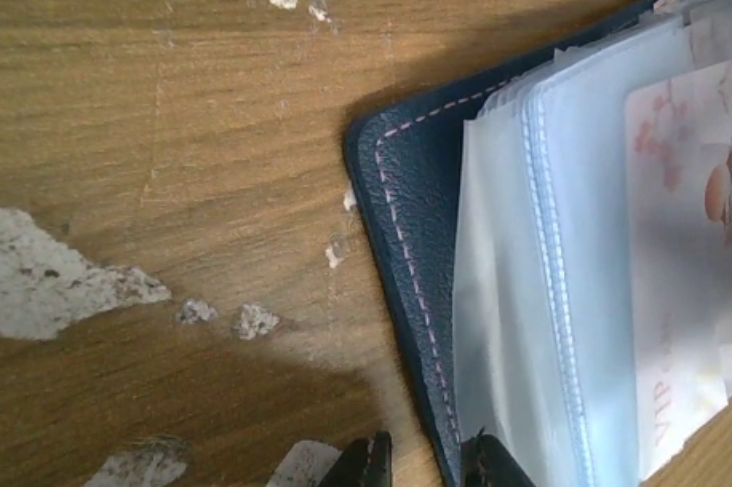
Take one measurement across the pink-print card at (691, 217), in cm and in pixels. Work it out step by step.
Physical size ≈ 8.2 cm
Edge pixels: (691, 72), (691, 435)
Apparent size = 435 - 72 = 363 px
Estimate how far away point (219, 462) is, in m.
0.08
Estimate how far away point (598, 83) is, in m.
0.10
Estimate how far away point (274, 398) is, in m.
0.08
